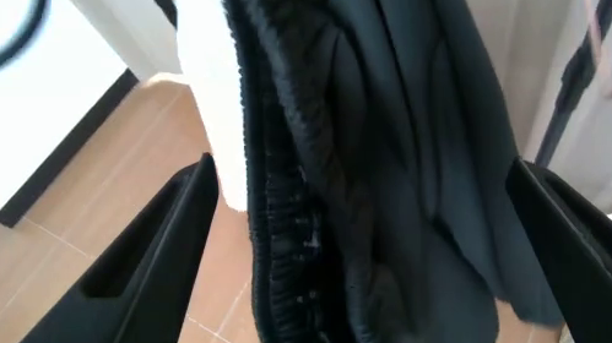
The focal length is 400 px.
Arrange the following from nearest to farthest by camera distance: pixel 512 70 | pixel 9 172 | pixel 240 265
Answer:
pixel 512 70 < pixel 240 265 < pixel 9 172

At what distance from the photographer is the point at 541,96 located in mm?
874

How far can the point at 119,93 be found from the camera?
188.7 cm

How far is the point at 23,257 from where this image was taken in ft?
4.95

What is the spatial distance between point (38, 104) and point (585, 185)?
194.8 centimetres

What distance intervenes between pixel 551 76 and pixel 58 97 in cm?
176.9

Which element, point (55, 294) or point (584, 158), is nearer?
point (584, 158)

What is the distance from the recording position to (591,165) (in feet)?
3.20

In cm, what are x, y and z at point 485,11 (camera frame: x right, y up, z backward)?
(34.5, 30.8, -75.8)

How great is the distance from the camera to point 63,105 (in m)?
1.73

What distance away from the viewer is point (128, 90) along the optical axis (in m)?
1.93

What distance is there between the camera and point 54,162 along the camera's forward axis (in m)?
1.72

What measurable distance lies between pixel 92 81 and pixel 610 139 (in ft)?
6.15

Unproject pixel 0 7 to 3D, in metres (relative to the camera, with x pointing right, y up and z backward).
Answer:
(-1.057, 0.567, -1.489)

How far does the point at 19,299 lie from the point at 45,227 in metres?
0.28

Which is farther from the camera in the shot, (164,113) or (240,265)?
(164,113)

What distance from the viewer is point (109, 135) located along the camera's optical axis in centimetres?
179.8

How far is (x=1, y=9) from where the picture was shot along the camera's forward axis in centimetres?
149.2

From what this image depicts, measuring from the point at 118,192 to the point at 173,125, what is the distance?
0.36 metres

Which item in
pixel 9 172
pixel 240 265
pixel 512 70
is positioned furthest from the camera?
pixel 9 172

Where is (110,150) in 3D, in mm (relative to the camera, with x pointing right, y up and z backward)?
(-815, 89, -1749)

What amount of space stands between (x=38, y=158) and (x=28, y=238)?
0.34m

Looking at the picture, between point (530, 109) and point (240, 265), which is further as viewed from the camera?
point (240, 265)
